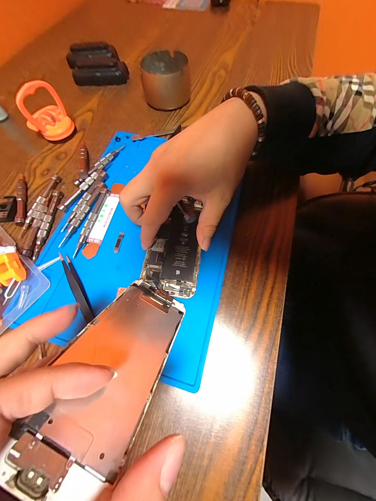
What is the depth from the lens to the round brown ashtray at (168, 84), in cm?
30.6
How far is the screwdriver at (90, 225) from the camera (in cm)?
22.6
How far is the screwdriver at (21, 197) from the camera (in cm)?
24.7
